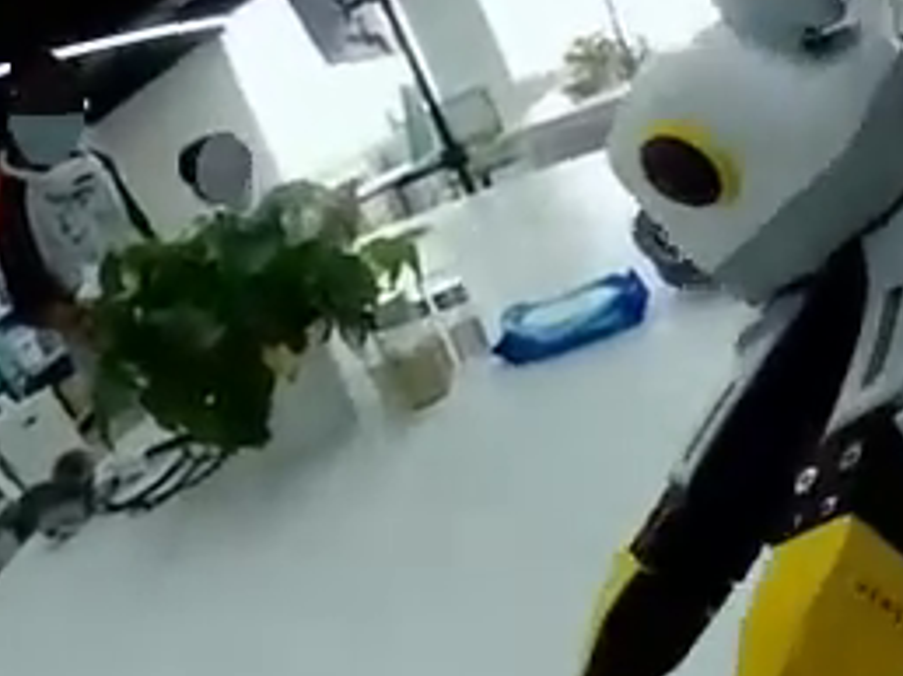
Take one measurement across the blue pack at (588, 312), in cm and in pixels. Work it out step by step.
Real size ≈ 18.0 cm
Edges: (490, 345), (650, 292)
Size in pixels = √((650 − 490)² + (345 − 292)²) = 169 px
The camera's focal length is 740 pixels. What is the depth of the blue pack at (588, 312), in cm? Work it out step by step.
Distance from the camera = focal length × real size ÷ size in pixels = 740 × 18.0 ÷ 169 = 78.8 cm
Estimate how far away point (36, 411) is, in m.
2.674
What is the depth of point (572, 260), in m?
1.038
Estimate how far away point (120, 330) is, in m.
0.664
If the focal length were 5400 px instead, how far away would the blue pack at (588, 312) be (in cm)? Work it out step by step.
Distance from the camera = focal length × real size ÷ size in pixels = 5400 × 18.0 ÷ 169 = 575.1 cm
